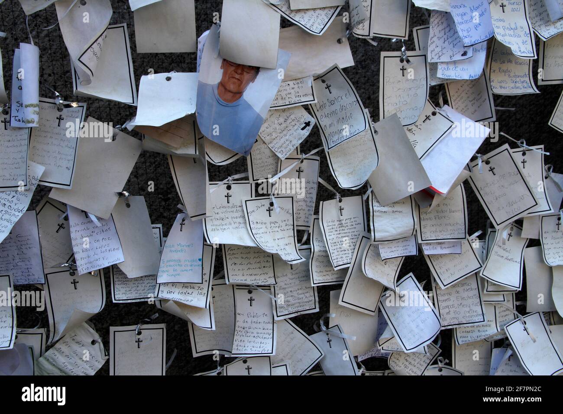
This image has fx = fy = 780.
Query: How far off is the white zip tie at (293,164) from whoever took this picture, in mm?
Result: It's roughly 1240 mm from the lens.
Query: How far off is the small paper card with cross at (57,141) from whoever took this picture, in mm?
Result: It's roughly 1153 mm from the lens.
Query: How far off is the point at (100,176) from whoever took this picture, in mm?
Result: It's roughly 1180 mm from the lens.
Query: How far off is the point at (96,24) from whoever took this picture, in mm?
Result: It's roughly 1114 mm from the lens.
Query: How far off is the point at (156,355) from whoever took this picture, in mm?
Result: It's roughly 1288 mm from the lens.
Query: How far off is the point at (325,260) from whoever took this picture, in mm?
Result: It's roughly 1291 mm from the lens.
